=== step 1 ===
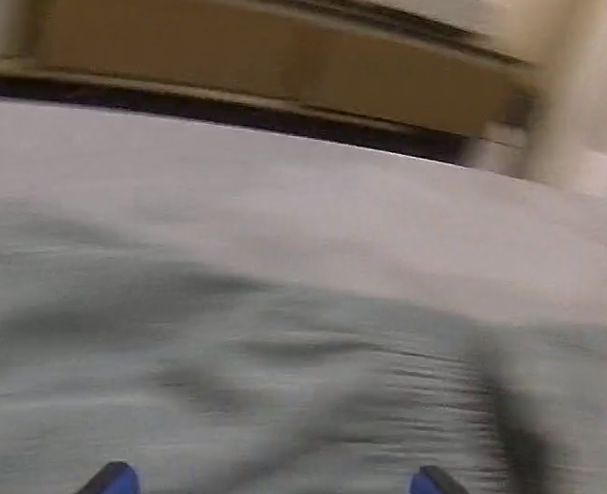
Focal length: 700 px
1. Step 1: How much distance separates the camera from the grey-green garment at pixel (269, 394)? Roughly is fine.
0.32 m
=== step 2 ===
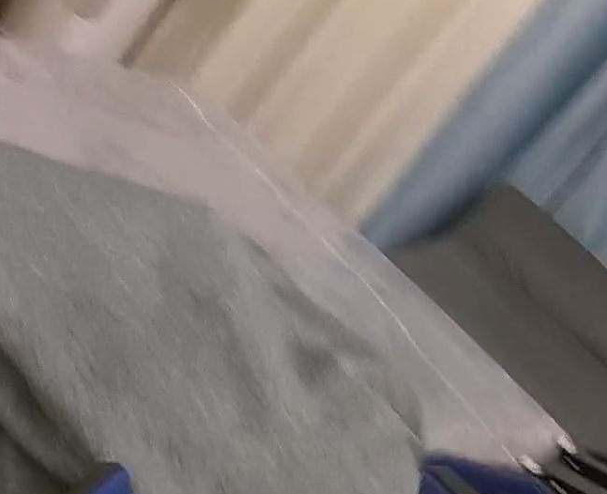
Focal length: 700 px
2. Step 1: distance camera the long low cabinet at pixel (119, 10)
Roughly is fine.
1.28 m
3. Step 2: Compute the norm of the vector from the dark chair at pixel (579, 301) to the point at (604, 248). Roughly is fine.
0.23 m
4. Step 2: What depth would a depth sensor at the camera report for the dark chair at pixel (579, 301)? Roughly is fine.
1.53 m
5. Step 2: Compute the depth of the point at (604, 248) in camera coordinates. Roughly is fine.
1.67 m
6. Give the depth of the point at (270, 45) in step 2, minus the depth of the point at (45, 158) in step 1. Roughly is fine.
1.48 m
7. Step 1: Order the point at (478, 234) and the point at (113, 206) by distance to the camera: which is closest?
the point at (113, 206)
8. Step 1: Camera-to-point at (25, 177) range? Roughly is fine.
0.42 m
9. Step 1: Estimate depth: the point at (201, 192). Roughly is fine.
0.46 m
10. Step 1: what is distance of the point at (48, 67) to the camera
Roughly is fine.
1.30 m
